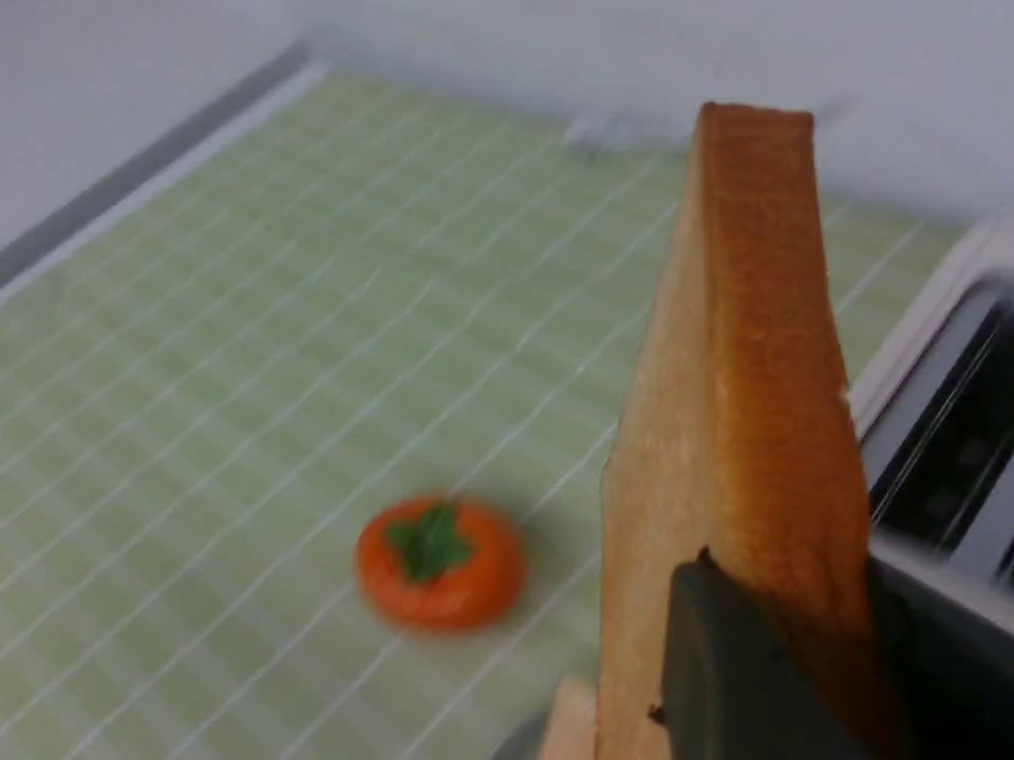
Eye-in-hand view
Compute the depth of the glossy orange persimmon in camera coordinates. Roughly is fine. Reply in plain English. -> The estimated depth of the glossy orange persimmon from the camera is 510 mm.
how wide the glossy orange persimmon is? Roughly is fine. Reply in plain English. -> The glossy orange persimmon has a width of 93 mm.
